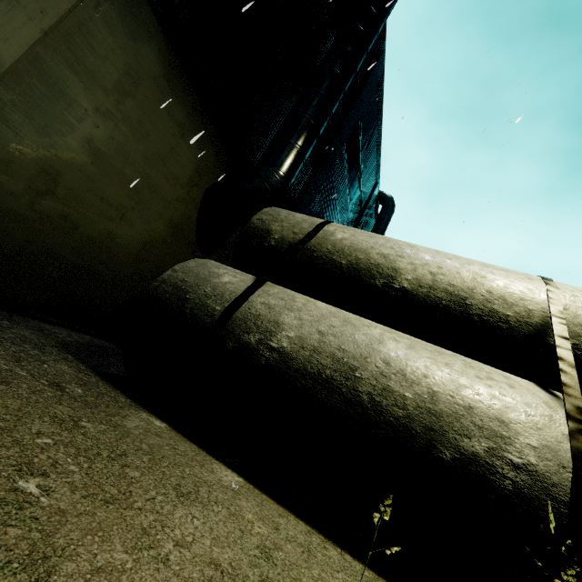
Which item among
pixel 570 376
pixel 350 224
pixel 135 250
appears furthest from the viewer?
pixel 350 224

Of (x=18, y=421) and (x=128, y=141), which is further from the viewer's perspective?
(x=128, y=141)

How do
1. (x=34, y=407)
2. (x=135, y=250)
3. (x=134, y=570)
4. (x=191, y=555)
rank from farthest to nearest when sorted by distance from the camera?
1. (x=135, y=250)
2. (x=34, y=407)
3. (x=191, y=555)
4. (x=134, y=570)

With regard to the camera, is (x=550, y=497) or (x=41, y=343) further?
(x=41, y=343)

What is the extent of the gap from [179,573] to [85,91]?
18.0ft

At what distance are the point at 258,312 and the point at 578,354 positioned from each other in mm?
3470

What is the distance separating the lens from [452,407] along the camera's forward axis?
2.37m

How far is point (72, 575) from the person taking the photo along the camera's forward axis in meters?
1.01

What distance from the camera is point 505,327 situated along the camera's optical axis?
133 inches

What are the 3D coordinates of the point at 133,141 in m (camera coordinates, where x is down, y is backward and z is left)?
(-2.52, -4.91, 2.66)

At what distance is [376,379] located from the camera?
2570 mm

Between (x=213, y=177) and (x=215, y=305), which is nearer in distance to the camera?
(x=215, y=305)

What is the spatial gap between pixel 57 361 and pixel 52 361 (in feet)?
0.27

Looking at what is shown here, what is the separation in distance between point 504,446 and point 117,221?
6.01 m

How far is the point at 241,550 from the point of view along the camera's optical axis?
158cm

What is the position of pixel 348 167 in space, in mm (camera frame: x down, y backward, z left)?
(-6259, -14781, -2933)

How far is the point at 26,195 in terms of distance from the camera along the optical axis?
3930mm

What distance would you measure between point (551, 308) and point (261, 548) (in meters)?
3.71

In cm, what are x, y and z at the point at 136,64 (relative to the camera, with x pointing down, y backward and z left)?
(-356, -456, 242)

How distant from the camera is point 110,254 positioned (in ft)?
17.1

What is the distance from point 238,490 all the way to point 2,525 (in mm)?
1516

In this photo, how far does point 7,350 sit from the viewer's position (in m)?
2.66

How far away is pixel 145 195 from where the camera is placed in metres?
5.44
